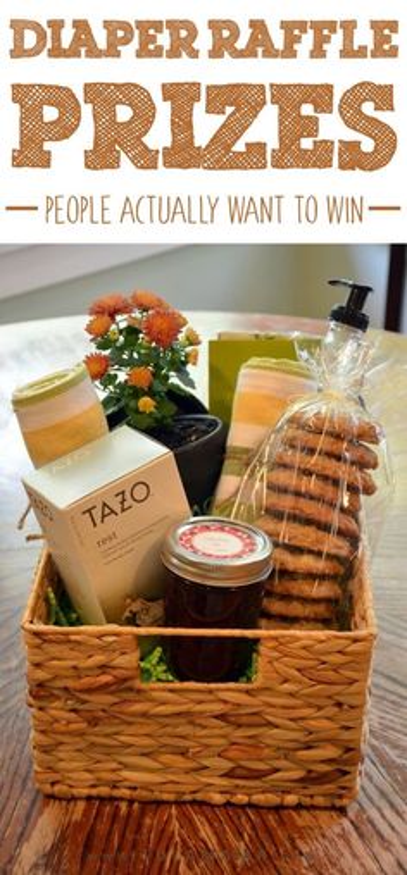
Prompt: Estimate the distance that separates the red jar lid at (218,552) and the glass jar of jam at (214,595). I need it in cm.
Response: 3.0 cm or so.

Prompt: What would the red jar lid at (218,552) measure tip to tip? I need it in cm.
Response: Looks like 6.9 cm.

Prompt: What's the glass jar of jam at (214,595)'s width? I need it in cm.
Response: Maybe 6.2 cm.

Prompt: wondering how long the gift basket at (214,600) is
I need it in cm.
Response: Probably 37.7 cm.

